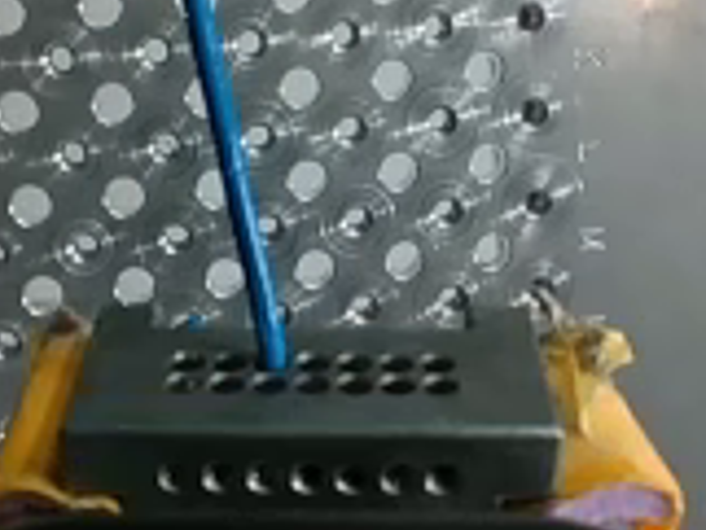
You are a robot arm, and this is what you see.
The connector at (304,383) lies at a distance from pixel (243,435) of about 1.0 cm.
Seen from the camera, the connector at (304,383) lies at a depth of 12.0 cm.
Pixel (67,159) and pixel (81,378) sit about 18.2 cm from each other.
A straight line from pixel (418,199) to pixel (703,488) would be 10.7 cm long.
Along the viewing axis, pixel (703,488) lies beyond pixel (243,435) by 22.7 cm.
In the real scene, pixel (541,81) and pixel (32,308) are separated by 13.0 cm, point to point.
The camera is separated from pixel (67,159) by 29.6 cm.
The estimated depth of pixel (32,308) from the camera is 29.7 cm.
